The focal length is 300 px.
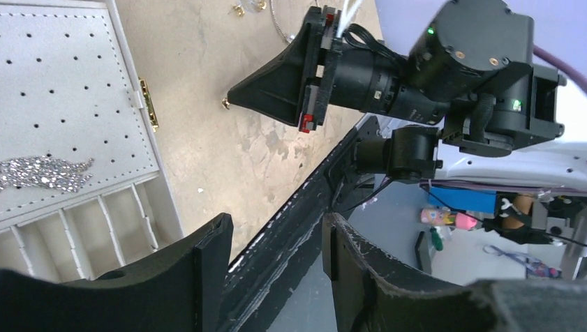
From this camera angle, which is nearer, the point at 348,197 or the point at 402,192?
the point at 348,197

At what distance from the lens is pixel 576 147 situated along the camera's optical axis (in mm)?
268

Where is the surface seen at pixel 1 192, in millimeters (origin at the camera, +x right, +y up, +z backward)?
(-145, -13, -149)

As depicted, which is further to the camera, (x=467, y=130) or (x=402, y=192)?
(x=402, y=192)

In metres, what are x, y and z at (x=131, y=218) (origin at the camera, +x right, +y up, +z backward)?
(-0.108, -0.035, -0.199)

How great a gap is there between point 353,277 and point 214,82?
29.3cm

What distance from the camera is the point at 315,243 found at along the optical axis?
0.463m

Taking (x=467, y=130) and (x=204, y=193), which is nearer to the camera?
(x=467, y=130)

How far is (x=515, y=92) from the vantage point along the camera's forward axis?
9.67 inches

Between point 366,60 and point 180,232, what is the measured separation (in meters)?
0.203

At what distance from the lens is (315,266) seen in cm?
47.0

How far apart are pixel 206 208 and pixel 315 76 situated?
18.0 centimetres

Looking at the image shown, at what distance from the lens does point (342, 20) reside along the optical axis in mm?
236

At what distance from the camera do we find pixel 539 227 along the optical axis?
76.3cm

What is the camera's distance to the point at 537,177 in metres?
0.380

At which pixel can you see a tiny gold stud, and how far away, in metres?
(225, 103), 0.340 metres

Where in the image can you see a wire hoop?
[276, 23]

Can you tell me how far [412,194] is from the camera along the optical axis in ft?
2.564

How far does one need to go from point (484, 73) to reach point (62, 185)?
261mm
